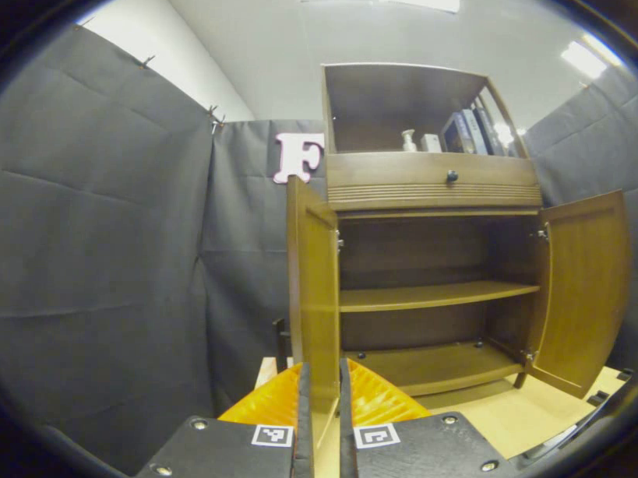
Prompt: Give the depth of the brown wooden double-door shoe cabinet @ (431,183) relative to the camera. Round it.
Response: approximately 55 centimetres

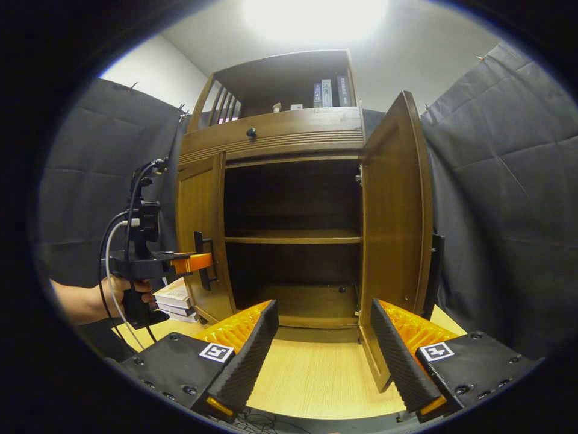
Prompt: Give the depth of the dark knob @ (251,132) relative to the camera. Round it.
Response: approximately 47 centimetres

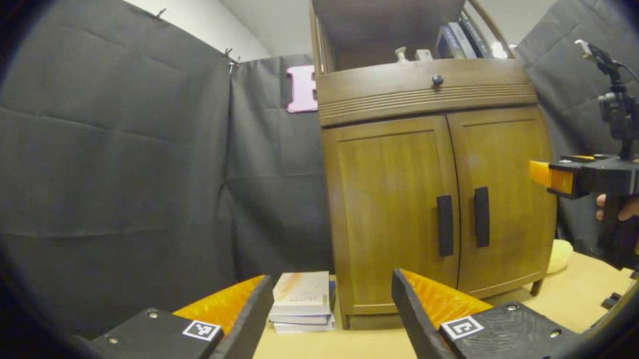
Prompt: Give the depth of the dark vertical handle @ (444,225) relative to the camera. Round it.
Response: approximately 44 centimetres

